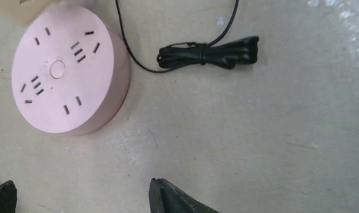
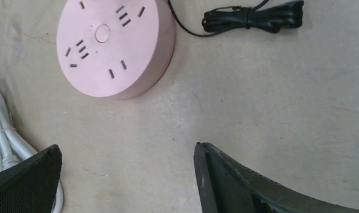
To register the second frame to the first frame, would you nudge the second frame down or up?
down

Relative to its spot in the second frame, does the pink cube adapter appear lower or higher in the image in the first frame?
lower

